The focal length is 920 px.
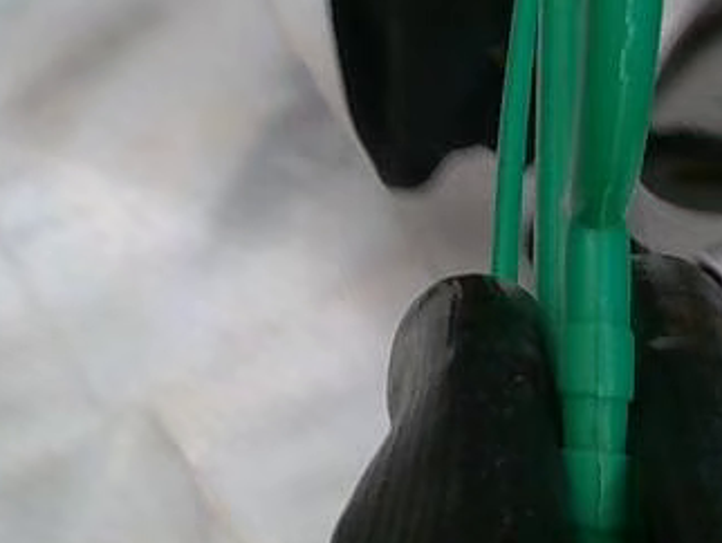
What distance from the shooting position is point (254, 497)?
2.559 ft

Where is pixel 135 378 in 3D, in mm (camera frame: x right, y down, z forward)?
(-189, 91, 808)

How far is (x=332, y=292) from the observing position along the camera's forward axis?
822mm

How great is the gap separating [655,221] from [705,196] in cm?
4.5

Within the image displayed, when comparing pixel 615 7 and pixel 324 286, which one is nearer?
pixel 615 7

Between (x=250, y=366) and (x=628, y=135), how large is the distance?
0.755m

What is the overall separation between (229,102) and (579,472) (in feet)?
2.740

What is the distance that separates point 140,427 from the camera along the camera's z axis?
2.617 feet

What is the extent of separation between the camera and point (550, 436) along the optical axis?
65mm

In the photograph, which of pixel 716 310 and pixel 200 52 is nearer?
pixel 716 310

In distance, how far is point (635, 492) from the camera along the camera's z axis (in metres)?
0.063

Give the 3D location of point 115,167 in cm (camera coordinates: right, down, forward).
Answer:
(-21.9, -9.5, 85.8)

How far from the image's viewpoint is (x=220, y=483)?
78.4 centimetres

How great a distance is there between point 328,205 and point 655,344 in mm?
779

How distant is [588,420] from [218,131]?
82.4 centimetres

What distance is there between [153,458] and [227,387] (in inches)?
3.27

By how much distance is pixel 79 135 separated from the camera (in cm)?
86.6

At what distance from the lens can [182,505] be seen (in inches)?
30.74

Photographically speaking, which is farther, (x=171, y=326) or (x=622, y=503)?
(x=171, y=326)

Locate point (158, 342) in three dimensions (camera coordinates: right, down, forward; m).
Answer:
(-0.172, 0.061, 0.815)

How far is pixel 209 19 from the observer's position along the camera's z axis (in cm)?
88.8
